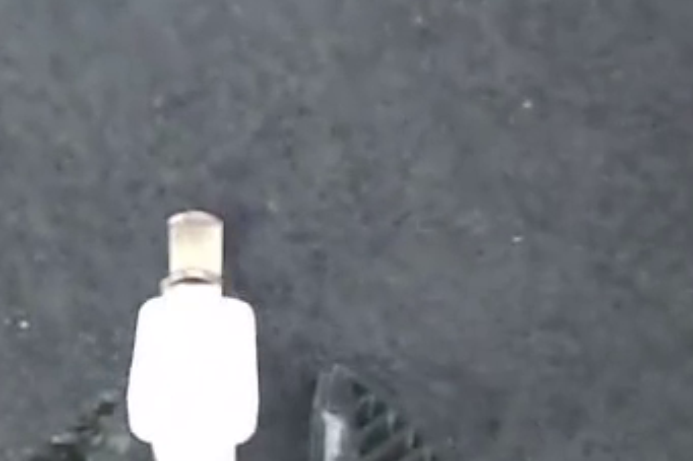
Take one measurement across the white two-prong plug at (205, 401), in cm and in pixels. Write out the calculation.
True size ≈ 1.6 cm
Opposite edges: (127, 401), (259, 401)
Size in pixels = 259 - 127 = 132 px
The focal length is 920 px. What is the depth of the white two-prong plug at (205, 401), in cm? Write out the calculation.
Distance = focal length * true size / size in pixels = 920 * 1.6 / 132 = 11.2 cm
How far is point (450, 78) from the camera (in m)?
0.11
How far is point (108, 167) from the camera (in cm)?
11.2
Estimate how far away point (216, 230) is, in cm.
11.4
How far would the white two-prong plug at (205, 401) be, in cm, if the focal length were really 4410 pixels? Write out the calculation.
Distance = focal length * true size / size in pixels = 4410 * 1.6 / 132 = 53.5 cm
